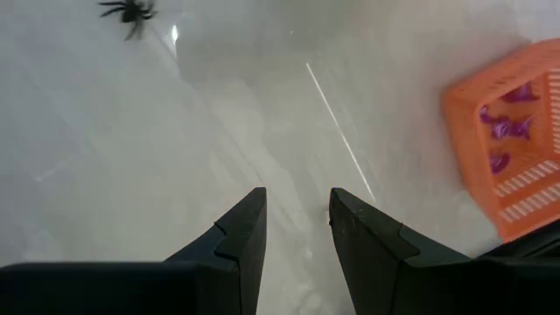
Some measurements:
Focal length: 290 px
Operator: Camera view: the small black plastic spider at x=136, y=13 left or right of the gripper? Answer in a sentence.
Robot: In the photo, the small black plastic spider at x=136, y=13 is found to the left of the gripper.
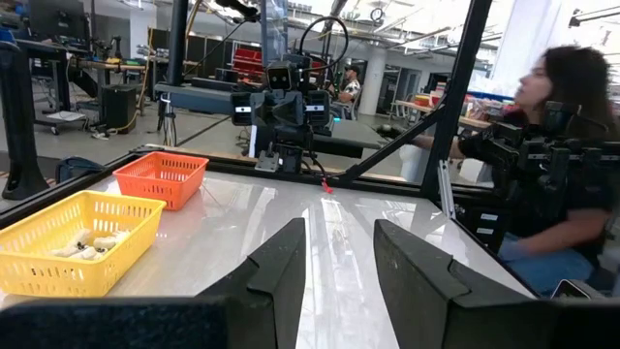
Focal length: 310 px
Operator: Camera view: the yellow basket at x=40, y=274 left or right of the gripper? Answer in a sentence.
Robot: In the photo, the yellow basket at x=40, y=274 is found to the left of the gripper.
